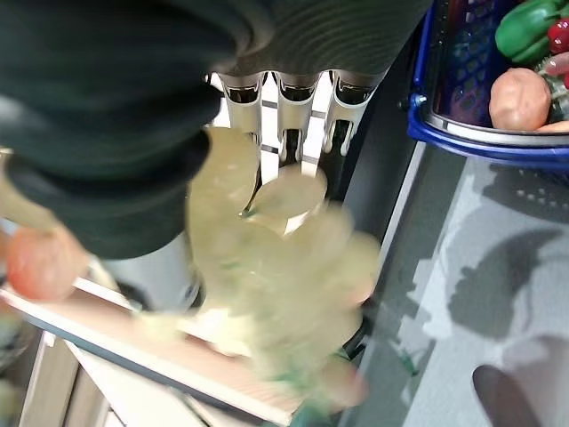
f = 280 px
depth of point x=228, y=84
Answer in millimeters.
Depth: 121 mm.
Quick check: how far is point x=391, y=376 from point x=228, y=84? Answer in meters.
I get 0.778 m.
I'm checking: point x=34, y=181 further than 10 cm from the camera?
No
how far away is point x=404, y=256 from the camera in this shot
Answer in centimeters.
The camera is 71.6 cm from point x=404, y=256.
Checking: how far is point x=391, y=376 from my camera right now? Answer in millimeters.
The camera is 692 mm from point x=391, y=376.
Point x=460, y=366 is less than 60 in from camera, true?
Yes
